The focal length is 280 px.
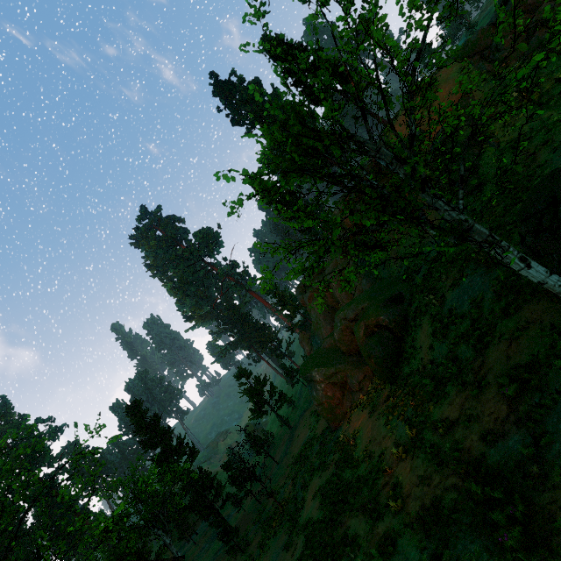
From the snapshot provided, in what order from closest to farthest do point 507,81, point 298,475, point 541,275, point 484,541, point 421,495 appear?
point 541,275 < point 484,541 < point 421,495 < point 507,81 < point 298,475

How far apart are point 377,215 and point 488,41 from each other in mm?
20247

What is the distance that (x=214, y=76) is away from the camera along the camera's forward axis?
55688mm

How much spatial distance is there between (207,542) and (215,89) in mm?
83174

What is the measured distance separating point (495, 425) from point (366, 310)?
42.7 ft

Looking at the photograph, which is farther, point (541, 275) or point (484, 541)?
point (484, 541)

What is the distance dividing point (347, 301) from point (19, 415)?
82.0 meters

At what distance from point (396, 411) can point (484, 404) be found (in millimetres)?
6380

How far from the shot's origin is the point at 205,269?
7788cm

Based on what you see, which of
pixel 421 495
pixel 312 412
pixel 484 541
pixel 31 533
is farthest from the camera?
pixel 31 533

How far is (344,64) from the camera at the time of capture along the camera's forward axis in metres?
5.72

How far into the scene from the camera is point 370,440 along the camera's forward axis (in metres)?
15.7

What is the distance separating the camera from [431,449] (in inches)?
381

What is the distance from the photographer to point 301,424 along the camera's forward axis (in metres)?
36.6

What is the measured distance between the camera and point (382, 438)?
1445cm

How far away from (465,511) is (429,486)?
1843 mm

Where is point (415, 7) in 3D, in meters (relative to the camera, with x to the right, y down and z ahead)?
(2.39, -4.83, 4.96)

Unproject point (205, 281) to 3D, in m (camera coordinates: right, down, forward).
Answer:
(-20.27, 0.36, 75.88)

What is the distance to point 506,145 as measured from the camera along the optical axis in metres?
15.0

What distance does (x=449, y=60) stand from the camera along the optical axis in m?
6.54

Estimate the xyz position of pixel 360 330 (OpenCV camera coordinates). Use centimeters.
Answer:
(550, 345, 1922)

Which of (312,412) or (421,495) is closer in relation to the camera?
(421,495)

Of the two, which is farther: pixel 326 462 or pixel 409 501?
pixel 326 462
